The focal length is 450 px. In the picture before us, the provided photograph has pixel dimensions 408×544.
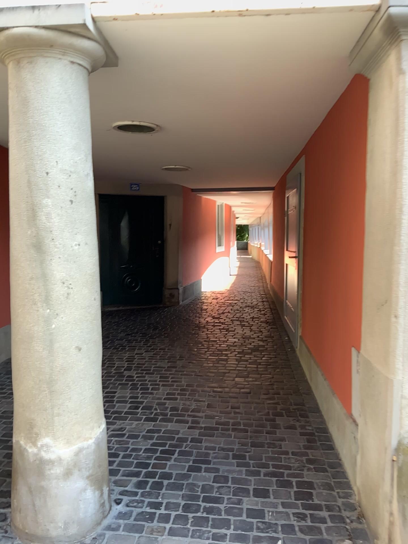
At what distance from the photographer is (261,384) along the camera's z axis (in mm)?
3873

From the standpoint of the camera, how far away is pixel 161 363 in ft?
14.5

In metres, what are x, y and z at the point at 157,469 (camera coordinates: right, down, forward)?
(-0.27, 1.12, 2.53)

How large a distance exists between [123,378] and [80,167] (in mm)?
2472

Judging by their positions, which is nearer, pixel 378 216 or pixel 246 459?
pixel 378 216

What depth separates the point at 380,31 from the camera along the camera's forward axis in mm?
1812

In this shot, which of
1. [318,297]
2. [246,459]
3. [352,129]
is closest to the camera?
[352,129]

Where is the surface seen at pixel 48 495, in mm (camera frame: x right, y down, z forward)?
(-679, 978, 1963)

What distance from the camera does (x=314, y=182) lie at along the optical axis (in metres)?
3.84

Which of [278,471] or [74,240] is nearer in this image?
[74,240]

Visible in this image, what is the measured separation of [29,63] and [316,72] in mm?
1432

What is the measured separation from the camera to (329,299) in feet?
10.6

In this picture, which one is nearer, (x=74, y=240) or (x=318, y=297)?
(x=74, y=240)

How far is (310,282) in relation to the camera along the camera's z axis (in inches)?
161

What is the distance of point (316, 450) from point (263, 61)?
2.23m

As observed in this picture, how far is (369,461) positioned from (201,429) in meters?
1.31

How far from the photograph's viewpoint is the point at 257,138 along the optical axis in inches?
159

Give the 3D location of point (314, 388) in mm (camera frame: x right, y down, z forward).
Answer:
(884, 955, 3635)

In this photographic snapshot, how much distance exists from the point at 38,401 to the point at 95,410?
0.87ft

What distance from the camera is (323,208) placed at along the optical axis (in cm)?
353

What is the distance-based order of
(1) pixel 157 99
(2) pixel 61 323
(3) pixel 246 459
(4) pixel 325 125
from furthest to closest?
(4) pixel 325 125 > (1) pixel 157 99 > (3) pixel 246 459 > (2) pixel 61 323

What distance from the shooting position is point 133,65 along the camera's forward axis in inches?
90.1

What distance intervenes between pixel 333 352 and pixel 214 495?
1.21m
